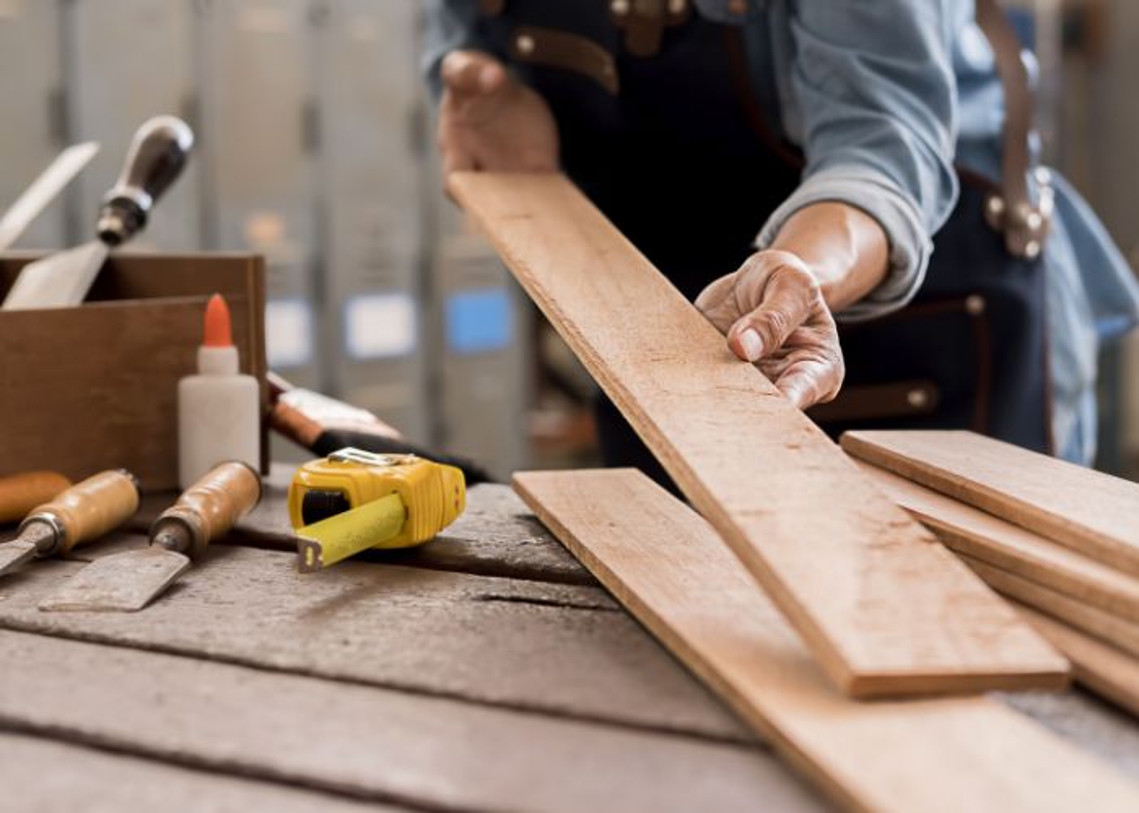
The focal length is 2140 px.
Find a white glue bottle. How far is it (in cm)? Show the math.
Pixel: (217, 405)
Edges: (209, 470), (220, 295)
Size in pixels = √((220 − 209)² + (470 − 295)²) = 175 px
True size ≈ 12.0 cm
Depth = focal length × true size ÷ size in pixels = 2140 × 12.0 ÷ 175 = 146.7 cm
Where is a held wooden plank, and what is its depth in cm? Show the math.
Pixel: (757, 460)
Edges: (459, 173), (977, 690)
Size in pixels = √((977 − 459)² + (690 − 173)²) = 732 px
True size ≈ 37.8 cm
Depth = focal length × true size ÷ size in pixels = 2140 × 37.8 ÷ 732 = 110.5 cm
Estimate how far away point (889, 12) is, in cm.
145.4
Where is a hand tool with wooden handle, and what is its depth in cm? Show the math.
Pixel: (347, 428)
Edges: (269, 400), (493, 480)
Size in pixels = √((493 − 269)² + (480 − 400)²) = 238 px
True size ≈ 16.9 cm
Depth = focal length × true size ÷ size in pixels = 2140 × 16.9 ÷ 238 = 152.0 cm
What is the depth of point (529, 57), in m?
1.699
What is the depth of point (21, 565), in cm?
123.5
